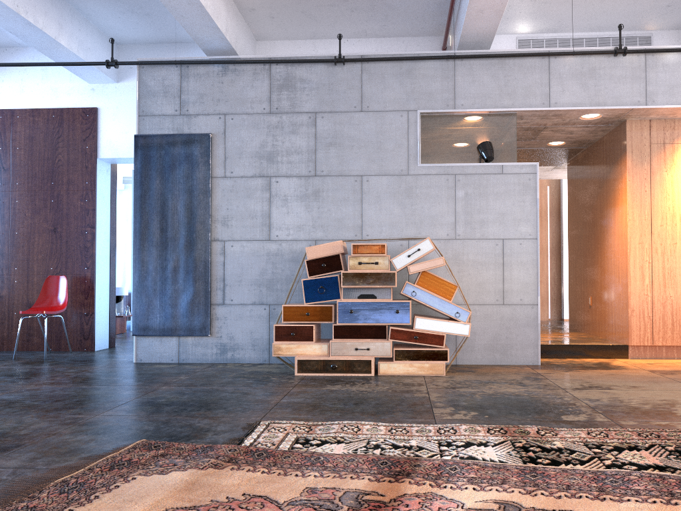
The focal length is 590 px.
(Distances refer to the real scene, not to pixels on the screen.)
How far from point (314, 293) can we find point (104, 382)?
6.60ft

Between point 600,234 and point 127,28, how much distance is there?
6.43m

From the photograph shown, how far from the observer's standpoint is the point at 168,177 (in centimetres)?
645

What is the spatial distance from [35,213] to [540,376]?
6505 millimetres

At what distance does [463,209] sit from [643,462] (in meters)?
3.86

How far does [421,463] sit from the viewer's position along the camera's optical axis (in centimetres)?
268

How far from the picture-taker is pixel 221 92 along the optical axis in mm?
6478

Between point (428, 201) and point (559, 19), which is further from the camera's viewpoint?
point (559, 19)

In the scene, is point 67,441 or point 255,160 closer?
point 67,441

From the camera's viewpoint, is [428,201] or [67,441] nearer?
[67,441]

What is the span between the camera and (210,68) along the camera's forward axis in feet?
21.3

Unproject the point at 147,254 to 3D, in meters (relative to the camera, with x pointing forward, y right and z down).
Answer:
(6.44, -2.39, -0.15)

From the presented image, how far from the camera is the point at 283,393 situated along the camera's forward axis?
4.62m

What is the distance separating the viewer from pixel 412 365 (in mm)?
5521

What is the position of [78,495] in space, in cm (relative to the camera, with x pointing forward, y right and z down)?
(233, -114, 90)

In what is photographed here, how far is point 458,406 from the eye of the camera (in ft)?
13.5

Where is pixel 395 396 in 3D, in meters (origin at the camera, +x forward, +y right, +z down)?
(4.47, 0.23, 0.98)

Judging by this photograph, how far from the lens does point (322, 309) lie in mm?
5670

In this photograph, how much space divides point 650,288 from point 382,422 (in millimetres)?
4359

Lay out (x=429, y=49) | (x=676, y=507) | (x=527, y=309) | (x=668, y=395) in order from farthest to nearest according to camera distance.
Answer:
(x=429, y=49) → (x=527, y=309) → (x=668, y=395) → (x=676, y=507)

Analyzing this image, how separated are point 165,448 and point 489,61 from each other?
5146 millimetres

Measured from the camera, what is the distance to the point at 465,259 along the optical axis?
247 inches

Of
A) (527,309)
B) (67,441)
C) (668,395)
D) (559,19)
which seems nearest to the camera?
(67,441)
